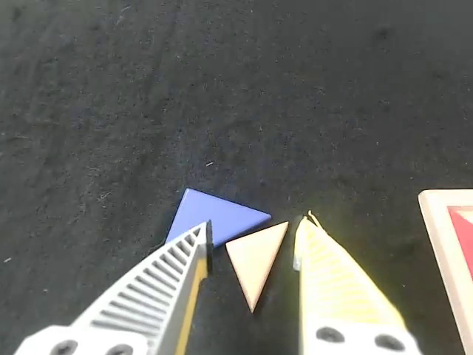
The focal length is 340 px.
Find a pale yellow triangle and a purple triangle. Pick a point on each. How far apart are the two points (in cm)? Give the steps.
Pale yellow triangle: at (253, 251), depth ≈ 16.8 cm
Purple triangle: at (232, 218), depth ≈ 17.3 cm
Difference across the image ≈ 1.9 cm
Depth difference = 17.3 - 16.8 = 0.5 cm
Straight-line distance = √(difference across the image² + depth difference²) = √(1.9² + 0.5²) = 2.0 cm
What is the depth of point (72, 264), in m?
0.16
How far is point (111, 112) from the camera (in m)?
0.21
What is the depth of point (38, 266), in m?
0.16
